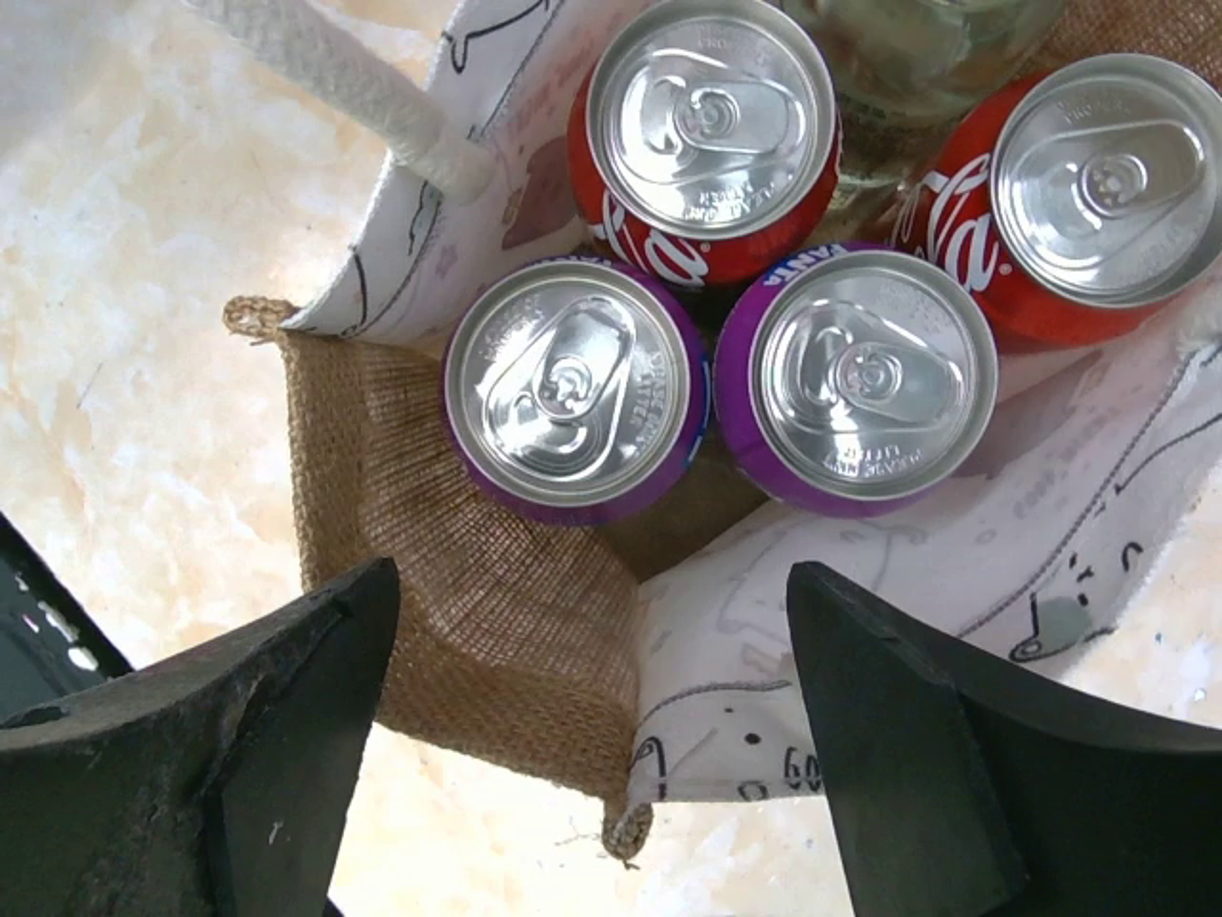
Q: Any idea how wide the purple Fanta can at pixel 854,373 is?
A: About 5.9 cm, judging by the image.
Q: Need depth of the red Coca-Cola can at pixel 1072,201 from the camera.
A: 15.8 cm from the camera.
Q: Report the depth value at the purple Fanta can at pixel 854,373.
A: Maybe 16.1 cm.
